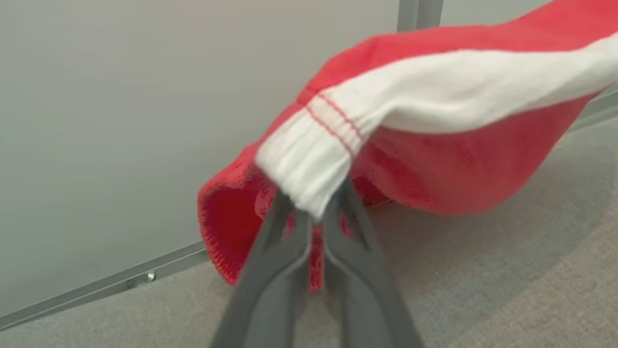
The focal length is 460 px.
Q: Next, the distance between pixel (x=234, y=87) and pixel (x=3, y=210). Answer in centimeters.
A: The straight-line distance between pixel (x=234, y=87) and pixel (x=3, y=210) is 23.7 centimeters.
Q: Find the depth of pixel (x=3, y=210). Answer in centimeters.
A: Pixel (x=3, y=210) appears at a camera distance of 39.5 centimeters.
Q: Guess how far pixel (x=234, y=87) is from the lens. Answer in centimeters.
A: The camera is separated from pixel (x=234, y=87) by 44.4 centimeters.
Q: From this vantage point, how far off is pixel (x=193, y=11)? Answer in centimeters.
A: Seen from the camera, pixel (x=193, y=11) lies at a depth of 37.7 centimeters.
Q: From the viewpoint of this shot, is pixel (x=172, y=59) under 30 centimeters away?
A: nope
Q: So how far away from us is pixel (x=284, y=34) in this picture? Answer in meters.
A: From the lens, pixel (x=284, y=34) is about 0.438 meters away.
